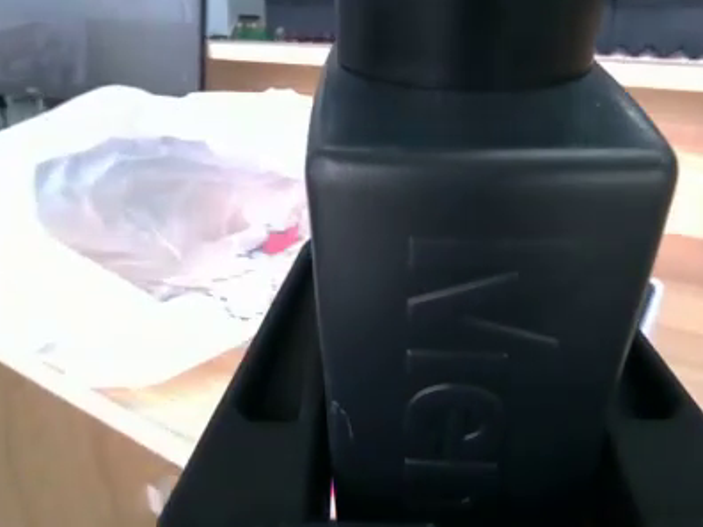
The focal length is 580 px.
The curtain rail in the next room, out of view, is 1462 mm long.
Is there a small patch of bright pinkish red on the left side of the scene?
Yes, there is a small pinkish-red patch there.
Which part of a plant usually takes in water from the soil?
The roots
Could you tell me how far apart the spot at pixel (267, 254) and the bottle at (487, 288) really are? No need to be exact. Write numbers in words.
Forty-nine centimetres
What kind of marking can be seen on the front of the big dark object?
Raised lettering, turned sideways
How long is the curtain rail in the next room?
The curtain rail is 1462 mm long.
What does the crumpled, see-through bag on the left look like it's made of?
It looks like thin plastic.
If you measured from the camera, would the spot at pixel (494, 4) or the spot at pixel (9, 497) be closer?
The spot at pixel (494, 4)
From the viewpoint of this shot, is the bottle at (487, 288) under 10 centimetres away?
Yes
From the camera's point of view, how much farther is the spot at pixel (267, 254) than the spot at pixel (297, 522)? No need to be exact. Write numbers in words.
Forty-eight centimetres
